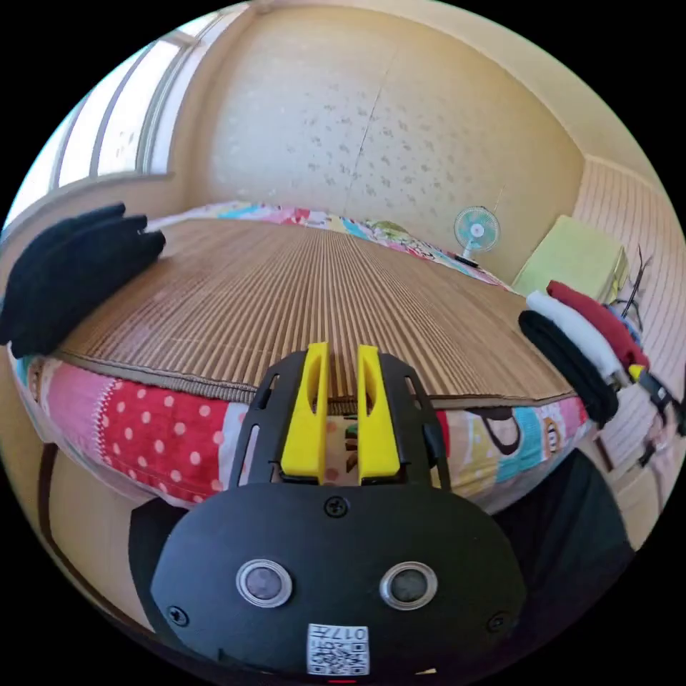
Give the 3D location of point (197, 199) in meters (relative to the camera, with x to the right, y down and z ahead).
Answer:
(-1.367, -1.374, 1.218)

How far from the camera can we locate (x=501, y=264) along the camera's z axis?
1.82 metres

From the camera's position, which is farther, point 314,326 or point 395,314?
point 395,314

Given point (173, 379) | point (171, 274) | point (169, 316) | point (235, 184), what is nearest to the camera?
point (173, 379)

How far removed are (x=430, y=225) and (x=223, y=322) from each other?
201.1cm

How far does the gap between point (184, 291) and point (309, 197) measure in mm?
1663

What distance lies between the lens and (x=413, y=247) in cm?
117.5

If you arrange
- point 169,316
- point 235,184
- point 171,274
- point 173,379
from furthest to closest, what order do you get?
point 235,184 > point 171,274 > point 169,316 > point 173,379

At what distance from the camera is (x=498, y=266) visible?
1841mm

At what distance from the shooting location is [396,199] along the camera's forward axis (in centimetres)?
142.9

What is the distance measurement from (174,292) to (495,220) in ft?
6.69

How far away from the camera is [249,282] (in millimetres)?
299

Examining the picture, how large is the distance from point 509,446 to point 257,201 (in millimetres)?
2059

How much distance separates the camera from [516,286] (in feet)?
6.34

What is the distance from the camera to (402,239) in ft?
4.11

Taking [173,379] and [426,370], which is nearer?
[173,379]

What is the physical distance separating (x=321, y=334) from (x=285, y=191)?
1.78 metres

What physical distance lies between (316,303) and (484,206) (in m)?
2.27

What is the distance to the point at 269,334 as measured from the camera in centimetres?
21.6

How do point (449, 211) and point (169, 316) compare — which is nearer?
point (169, 316)

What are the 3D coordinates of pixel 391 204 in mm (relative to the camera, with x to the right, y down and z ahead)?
(396, -1267, 1458)

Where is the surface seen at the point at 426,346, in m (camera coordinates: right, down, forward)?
(0.113, -0.004, 0.272)

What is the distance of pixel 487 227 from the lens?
49.27 inches
